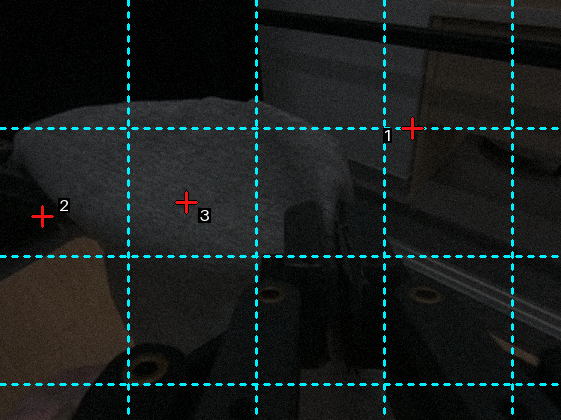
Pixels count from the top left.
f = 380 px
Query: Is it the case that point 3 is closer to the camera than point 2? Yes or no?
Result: Yes
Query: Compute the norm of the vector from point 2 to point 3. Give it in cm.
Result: 10.6 centimeters
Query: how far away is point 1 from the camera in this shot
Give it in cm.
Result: 134.3 centimeters
